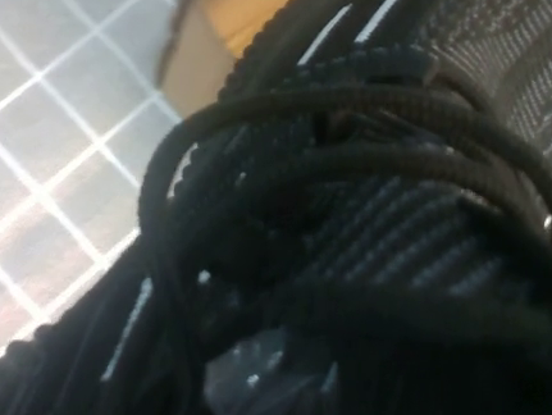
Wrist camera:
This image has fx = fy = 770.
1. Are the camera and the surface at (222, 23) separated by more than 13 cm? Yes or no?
Yes
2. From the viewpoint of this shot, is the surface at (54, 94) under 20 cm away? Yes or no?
No
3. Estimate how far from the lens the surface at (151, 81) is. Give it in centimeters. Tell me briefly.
The camera is separated from the surface at (151, 81) by 40.4 cm.
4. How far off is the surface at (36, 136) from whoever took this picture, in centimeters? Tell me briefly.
The depth of the surface at (36, 136) is 38.5 cm.
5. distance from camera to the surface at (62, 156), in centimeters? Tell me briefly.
Along the camera's viewing axis, the surface at (62, 156) is 38.7 cm out.
